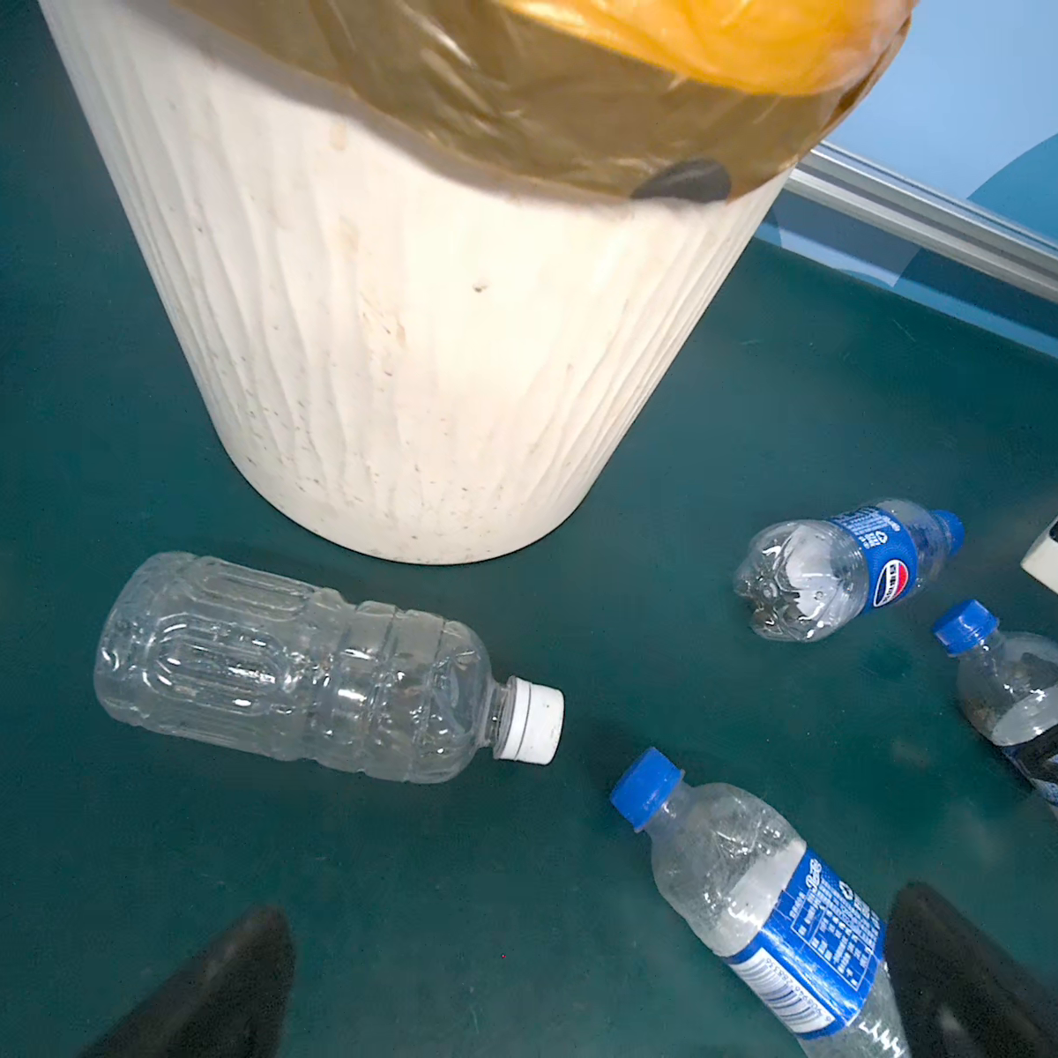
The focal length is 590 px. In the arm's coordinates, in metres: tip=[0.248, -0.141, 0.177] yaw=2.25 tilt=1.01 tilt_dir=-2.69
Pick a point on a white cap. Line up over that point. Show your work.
White cap: pixel (534, 703)
Going straight down, the gripper lands at: (440, 912)
Error right in the image ~ 0.023 m
Error up in the image ~ 0.067 m
Image right, in the arm's axes = (cos(yaw), sin(yaw)) = (cos(2.25), sin(2.25)) = (-0.628, 0.778)
Image up, in the arm's axes = (-sin(yaw), cos(yaw)) = (-0.778, -0.628)
Move = error right * image right + error up * image up = 0.023 * (-0.628, 0.778) + 0.067 * (-0.778, -0.628) = (-0.067, -0.024) m
Goal = tip + move = (0.248, -0.141) + (-0.067, -0.024) = (0.181, -0.165) m
Distance to move = sqrt((-0.067)**2 + (-0.024)**2) = 0.071 m
Lined up to begin with (within 0.02 m)? 0.071 >= 0.02, so no
